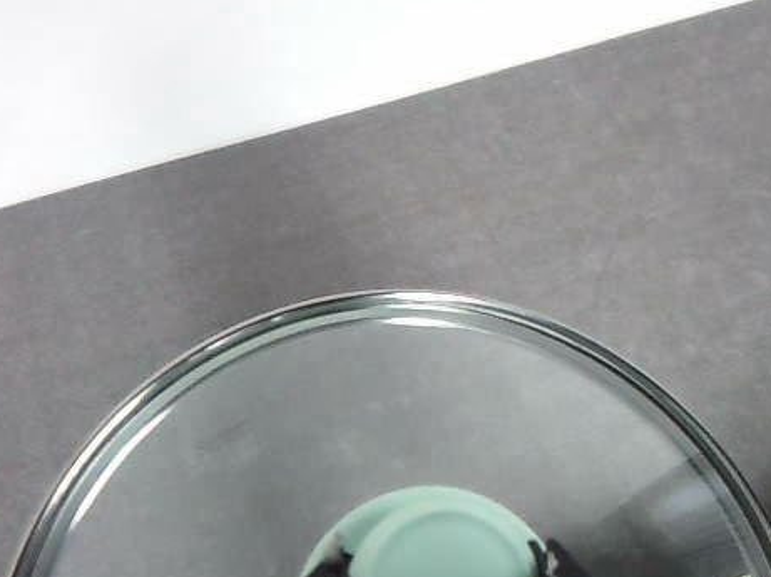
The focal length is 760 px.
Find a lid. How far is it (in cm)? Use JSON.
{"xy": [224, 437], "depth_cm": 17.5}
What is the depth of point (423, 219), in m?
0.485
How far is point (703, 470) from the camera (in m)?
0.171
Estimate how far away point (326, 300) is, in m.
0.171
